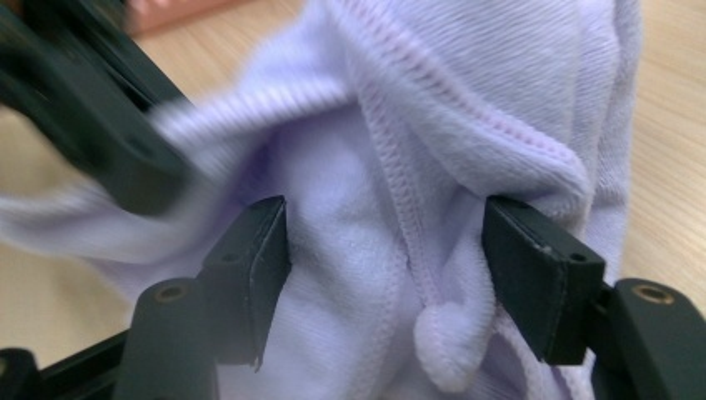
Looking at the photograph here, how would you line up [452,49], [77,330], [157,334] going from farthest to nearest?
[77,330], [452,49], [157,334]

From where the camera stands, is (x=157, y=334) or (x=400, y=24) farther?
(x=400, y=24)

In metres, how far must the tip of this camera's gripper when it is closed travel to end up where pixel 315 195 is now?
0.022

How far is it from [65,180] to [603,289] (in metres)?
0.246

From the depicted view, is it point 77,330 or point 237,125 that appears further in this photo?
point 77,330

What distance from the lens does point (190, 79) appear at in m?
0.249

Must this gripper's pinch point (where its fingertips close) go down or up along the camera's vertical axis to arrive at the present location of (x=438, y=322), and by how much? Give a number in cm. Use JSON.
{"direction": "down", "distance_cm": 2.5}

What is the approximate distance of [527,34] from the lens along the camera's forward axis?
77 mm

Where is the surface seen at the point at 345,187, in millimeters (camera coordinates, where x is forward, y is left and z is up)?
(111, 2, 4)

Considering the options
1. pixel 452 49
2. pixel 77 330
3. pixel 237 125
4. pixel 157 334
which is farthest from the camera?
pixel 77 330

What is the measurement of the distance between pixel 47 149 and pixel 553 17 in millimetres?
266

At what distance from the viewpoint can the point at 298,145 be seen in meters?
0.114

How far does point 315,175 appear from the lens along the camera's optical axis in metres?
0.114

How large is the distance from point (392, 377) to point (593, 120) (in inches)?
3.53

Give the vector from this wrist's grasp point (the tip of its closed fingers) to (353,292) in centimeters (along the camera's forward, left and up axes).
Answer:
(-1.2, 0.8, -1.9)

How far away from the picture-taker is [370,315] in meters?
0.100

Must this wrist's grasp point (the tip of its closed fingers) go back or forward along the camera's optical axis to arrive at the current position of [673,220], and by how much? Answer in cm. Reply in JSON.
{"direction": "forward", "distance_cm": 4.6}

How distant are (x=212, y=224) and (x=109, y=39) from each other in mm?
62

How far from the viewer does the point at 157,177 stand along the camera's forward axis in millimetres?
85

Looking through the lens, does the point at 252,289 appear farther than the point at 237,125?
No

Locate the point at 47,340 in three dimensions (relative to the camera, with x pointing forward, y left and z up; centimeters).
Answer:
(14.6, 12.3, -5.7)

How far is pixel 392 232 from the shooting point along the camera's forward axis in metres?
0.096

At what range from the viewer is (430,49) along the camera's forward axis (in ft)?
0.252

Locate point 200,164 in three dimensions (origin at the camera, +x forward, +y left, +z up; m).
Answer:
(0.098, 0.041, 0.010)

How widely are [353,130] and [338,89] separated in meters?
0.013

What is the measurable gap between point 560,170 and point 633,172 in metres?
0.129

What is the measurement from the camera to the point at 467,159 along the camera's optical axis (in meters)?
0.084
